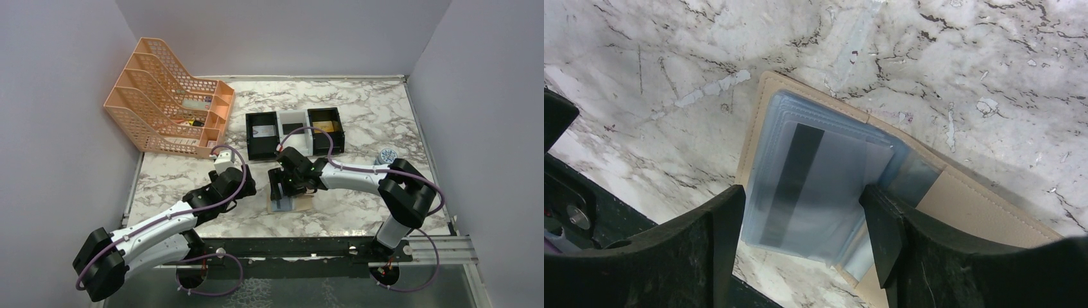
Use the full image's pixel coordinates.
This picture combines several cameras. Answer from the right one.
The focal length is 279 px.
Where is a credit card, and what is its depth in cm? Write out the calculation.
Position in the image: (791, 177)
Opposite edges: (779, 180), (801, 188)
Span in the image = √((801 − 779)² + (188 − 180)²) = 23 px
True span ≈ 1.2 cm
Depth = focal length × true span ÷ span in the image = 279 × 1.2 ÷ 23 = 14.6 cm
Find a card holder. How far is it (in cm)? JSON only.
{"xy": [981, 205], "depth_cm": 11.9}
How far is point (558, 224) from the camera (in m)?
0.316
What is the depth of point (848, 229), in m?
0.159
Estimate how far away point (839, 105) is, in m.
0.140
